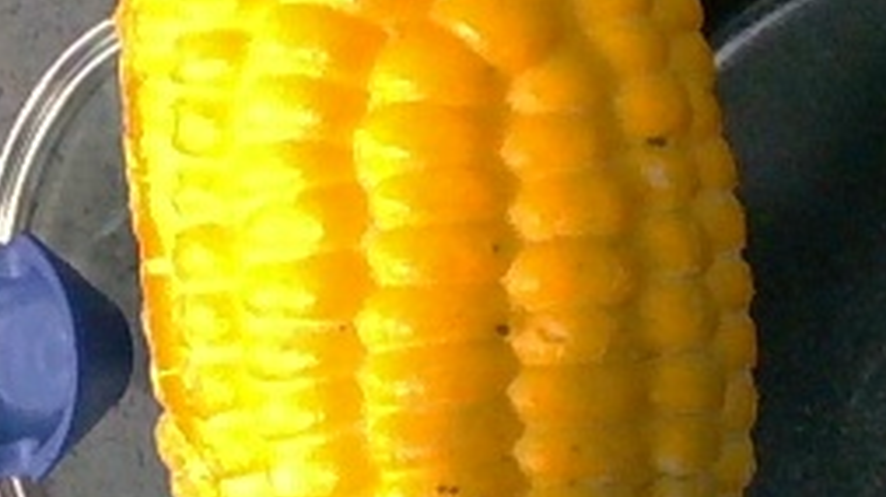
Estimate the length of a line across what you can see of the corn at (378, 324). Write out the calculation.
True span ≈ 4.2 cm
Edge pixels: (152, 345), (748, 290)
Span in the image = √((748 - 152)² + (345 - 290)²) = 599 px
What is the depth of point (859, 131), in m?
0.222
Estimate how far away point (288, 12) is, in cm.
9.0
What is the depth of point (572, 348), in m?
0.087
